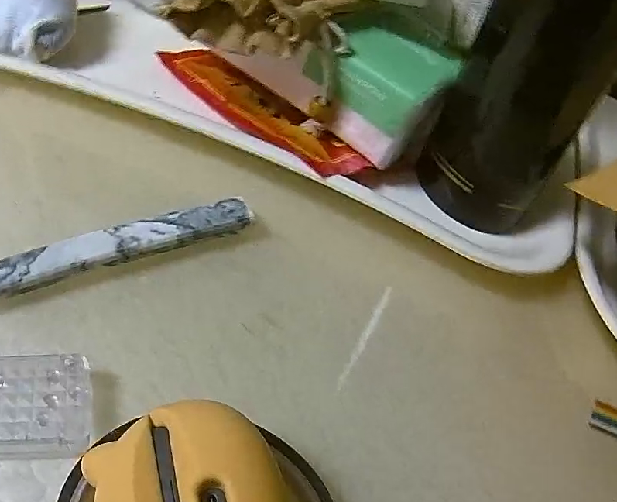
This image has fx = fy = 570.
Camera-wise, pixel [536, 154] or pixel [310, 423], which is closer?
Closer: pixel [310, 423]
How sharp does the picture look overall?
The picture looks somewhat soft and blurry, especially among the things on the tray.
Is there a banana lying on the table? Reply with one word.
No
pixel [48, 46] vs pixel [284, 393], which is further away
Pixel [48, 46] is the more distant one.
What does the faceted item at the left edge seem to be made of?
It seems to be made of clear plastic or glass.
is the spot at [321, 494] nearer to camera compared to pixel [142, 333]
yes
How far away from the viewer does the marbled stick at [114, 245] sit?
Somewhere near 21.5 centimeters.
